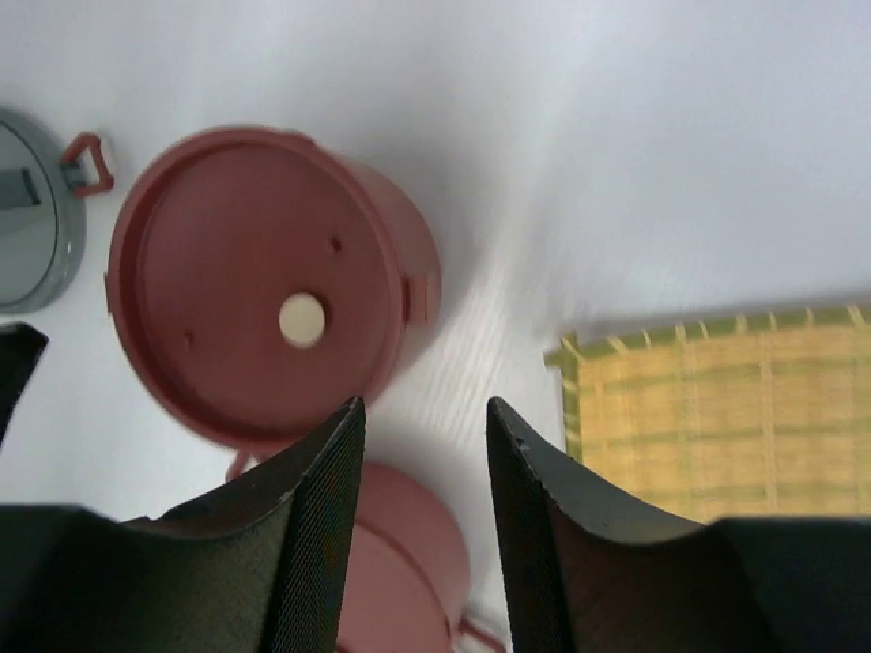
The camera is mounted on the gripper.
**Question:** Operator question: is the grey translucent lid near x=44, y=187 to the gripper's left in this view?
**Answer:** Yep.

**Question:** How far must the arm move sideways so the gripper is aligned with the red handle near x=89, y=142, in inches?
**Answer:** left by 8.5

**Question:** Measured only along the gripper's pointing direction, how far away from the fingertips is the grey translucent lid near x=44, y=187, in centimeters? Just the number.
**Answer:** 21.3

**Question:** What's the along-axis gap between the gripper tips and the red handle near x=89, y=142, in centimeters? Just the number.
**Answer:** 22.7

